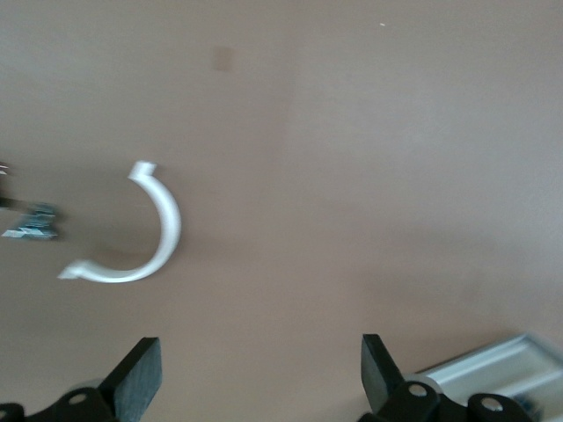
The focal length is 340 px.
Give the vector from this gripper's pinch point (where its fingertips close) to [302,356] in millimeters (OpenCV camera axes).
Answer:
(39, 164, 379)

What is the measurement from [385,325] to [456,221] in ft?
0.648

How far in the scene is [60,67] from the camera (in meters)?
0.421

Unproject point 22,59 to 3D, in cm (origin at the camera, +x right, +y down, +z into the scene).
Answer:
(-32.1, -19.1, 41.6)

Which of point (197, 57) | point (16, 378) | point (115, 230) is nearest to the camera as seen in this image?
point (197, 57)

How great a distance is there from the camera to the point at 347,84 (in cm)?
45.8

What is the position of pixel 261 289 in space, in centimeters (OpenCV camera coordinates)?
(-3.4, 11.2, 51.2)

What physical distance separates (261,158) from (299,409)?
16.41 inches

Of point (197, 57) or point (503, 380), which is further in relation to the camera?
point (503, 380)

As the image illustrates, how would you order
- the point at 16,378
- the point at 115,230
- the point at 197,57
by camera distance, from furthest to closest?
1. the point at 16,378
2. the point at 115,230
3. the point at 197,57

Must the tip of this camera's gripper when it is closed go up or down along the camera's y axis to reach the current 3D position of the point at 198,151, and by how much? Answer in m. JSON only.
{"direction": "up", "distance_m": 0.147}

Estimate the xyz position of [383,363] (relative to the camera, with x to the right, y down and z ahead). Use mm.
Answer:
(35, 53, 121)

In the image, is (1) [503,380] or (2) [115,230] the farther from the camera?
(1) [503,380]

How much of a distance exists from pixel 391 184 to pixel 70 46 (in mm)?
457

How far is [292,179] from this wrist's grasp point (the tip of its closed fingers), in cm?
33.5

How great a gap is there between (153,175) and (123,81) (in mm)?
124

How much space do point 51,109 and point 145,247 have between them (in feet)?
0.699

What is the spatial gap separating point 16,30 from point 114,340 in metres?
0.428

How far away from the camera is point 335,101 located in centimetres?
46.1

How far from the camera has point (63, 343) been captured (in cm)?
50.1

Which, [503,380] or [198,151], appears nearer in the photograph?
[198,151]

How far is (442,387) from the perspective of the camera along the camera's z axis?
1.789 feet

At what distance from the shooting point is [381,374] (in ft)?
0.380

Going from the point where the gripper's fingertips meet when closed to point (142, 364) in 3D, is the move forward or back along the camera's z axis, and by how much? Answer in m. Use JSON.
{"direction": "back", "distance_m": 0.034}

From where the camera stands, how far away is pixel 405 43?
453mm

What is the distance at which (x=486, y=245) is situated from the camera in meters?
0.530

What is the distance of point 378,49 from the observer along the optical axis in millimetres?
452
